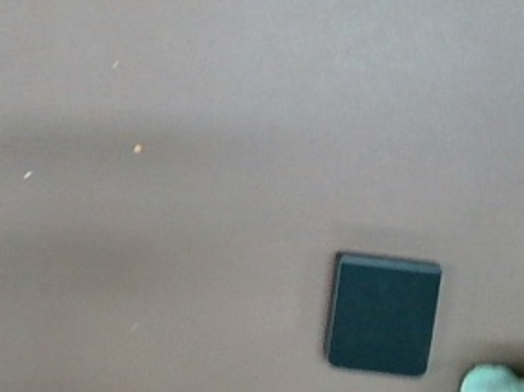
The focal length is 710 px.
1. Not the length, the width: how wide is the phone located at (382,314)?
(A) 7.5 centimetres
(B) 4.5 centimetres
(A)
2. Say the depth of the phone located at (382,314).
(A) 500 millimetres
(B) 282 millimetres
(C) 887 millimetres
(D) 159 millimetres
(A)
